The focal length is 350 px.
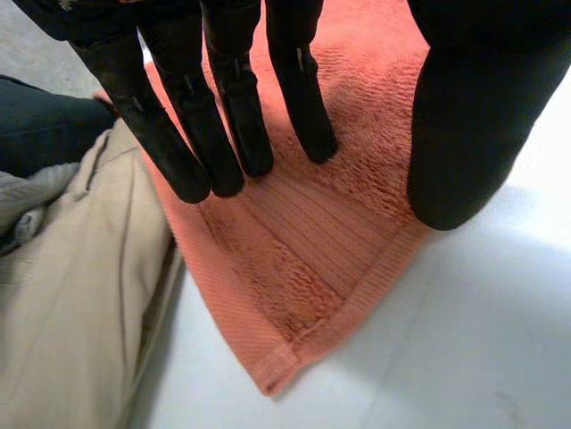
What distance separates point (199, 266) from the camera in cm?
14.3

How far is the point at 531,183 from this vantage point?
0.10m

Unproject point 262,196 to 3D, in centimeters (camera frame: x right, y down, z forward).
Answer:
(-1.0, -0.9, 14.8)

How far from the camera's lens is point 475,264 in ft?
0.32

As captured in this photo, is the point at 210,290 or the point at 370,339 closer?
the point at 370,339

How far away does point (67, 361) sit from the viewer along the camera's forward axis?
12.7cm

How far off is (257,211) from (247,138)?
1.21 inches

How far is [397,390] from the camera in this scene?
9.3 centimetres

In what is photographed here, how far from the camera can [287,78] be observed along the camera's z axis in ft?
0.44

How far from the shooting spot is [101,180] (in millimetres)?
187

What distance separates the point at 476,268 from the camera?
97 mm

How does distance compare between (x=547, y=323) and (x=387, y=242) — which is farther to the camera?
(x=387, y=242)

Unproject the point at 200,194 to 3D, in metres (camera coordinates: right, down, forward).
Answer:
(-0.030, -0.008, 0.123)

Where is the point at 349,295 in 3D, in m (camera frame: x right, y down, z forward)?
(0.020, 0.025, 0.112)

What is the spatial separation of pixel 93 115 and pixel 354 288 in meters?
0.24

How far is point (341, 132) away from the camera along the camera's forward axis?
0.14 meters

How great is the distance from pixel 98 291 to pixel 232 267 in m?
0.06

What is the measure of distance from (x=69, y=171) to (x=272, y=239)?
7.28 inches

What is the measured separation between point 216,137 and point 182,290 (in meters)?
0.07

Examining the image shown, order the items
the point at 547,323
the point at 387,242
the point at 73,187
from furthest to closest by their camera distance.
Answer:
the point at 73,187 → the point at 387,242 → the point at 547,323

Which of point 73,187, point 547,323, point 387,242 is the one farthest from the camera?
point 73,187

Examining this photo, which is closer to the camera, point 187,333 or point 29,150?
point 187,333

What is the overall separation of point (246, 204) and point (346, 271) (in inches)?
2.15
